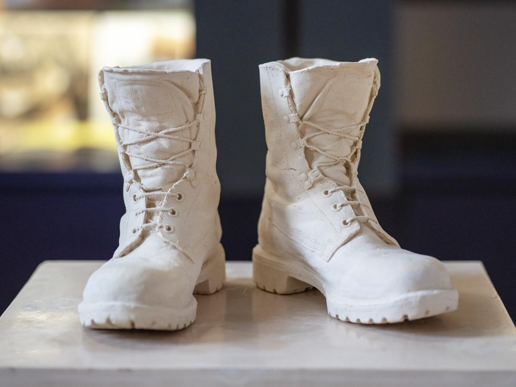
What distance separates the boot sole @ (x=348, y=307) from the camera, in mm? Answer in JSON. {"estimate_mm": 963}
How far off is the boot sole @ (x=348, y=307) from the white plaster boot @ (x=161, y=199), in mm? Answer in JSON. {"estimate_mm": 215}
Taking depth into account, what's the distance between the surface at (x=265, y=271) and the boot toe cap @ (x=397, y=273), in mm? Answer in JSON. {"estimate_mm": 206}
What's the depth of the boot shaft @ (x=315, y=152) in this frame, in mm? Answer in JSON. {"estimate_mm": 1043}
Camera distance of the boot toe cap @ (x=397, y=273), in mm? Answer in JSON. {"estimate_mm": 923}
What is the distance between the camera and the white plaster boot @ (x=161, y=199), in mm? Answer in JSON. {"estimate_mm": 1010}
